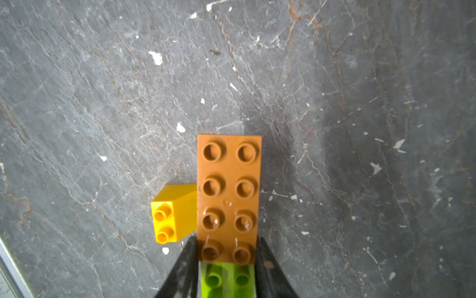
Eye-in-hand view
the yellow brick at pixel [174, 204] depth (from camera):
120 mm
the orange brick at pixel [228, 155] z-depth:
80 mm
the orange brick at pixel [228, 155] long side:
59 mm
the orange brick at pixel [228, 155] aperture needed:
30 mm
